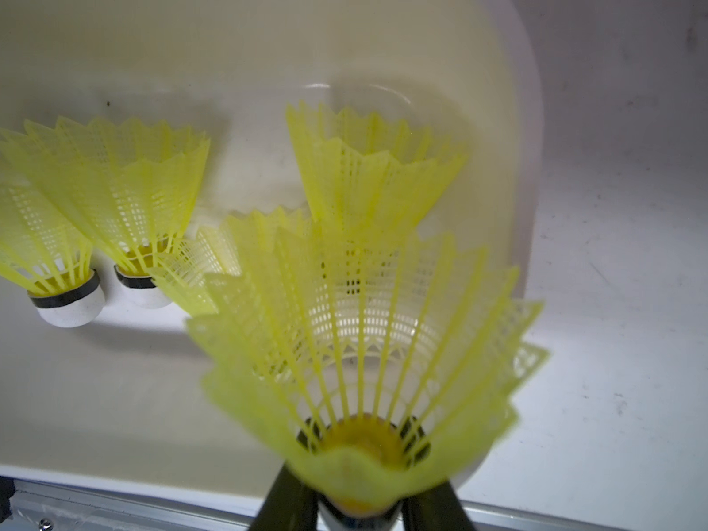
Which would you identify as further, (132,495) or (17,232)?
(132,495)

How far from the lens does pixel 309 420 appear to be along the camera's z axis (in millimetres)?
103

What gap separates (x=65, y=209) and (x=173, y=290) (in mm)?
49

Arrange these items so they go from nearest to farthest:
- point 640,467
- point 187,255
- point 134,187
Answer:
point 134,187 → point 187,255 → point 640,467

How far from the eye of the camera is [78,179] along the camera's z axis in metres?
0.118

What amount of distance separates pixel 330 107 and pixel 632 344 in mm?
177

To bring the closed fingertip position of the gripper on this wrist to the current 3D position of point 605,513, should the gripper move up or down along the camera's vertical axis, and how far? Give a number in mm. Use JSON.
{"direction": "down", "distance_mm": 83}

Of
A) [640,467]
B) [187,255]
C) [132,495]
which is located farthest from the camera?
[132,495]

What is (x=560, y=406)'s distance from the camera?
0.158 meters

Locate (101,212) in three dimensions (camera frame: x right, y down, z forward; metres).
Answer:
(-0.102, -0.020, 0.120)

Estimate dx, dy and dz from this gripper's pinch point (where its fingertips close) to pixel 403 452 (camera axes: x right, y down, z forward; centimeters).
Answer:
(1.4, 0.3, -0.4)

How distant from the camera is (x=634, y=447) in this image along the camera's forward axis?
0.159 metres

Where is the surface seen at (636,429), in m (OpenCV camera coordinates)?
(0.148, 0.080, 0.156)

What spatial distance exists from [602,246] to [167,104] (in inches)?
8.20

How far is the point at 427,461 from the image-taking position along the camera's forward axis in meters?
0.076

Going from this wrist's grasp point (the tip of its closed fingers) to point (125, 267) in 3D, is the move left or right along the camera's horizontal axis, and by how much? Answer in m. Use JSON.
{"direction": "left", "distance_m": 0.100}

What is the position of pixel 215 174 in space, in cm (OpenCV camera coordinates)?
(-6.6, -4.1, 14.2)

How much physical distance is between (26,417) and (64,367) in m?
0.025

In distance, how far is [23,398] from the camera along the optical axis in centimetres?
14.3

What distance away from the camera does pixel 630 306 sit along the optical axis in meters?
0.140

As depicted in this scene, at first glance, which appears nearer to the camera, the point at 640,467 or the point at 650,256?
the point at 650,256

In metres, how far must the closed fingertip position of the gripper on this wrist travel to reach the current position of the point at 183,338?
0.121

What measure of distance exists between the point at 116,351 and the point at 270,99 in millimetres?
152

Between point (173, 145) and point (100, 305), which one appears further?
point (100, 305)

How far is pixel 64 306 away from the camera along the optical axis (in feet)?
0.474

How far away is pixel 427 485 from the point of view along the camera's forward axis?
69mm

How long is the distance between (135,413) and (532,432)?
20.5 centimetres
